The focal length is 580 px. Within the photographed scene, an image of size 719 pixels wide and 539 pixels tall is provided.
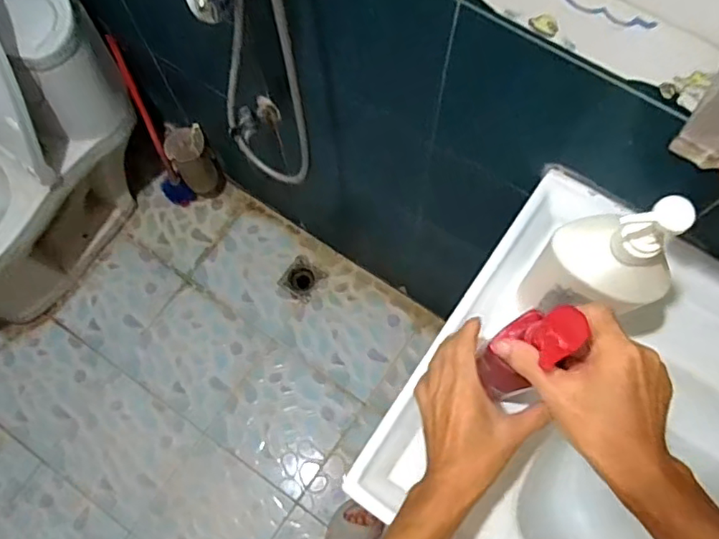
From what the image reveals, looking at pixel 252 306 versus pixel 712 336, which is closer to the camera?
pixel 712 336

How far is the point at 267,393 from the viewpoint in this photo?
4.750 feet

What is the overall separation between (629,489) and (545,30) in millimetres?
421

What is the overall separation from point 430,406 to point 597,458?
17.0 cm

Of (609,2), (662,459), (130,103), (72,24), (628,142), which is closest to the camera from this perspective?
(662,459)

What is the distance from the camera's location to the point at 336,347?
1487 millimetres

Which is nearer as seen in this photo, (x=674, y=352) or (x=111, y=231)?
(x=674, y=352)

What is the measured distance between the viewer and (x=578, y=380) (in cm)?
44.3

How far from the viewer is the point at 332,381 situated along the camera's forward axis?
1451 mm

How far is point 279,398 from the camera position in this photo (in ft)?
4.734

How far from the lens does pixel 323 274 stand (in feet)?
5.146

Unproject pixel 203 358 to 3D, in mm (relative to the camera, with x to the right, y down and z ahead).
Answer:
(-403, 234, 1448)

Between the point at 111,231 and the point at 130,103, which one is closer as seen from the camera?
the point at 130,103

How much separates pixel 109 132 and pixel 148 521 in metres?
0.931

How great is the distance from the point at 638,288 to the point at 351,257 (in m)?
1.055

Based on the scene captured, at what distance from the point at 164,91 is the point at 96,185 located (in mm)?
326

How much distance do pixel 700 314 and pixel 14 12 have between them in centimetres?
120.3

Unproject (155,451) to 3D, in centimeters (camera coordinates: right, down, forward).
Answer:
(-51.7, 46.3, 139.7)

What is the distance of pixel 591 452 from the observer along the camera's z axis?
422mm

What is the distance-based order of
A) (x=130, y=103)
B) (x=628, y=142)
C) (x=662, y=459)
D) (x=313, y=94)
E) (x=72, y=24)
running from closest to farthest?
1. (x=662, y=459)
2. (x=628, y=142)
3. (x=313, y=94)
4. (x=72, y=24)
5. (x=130, y=103)

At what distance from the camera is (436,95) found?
30.30 inches

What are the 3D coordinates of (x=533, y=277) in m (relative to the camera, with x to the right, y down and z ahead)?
(0.205, 0.014, 0.697)

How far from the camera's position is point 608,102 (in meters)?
0.648
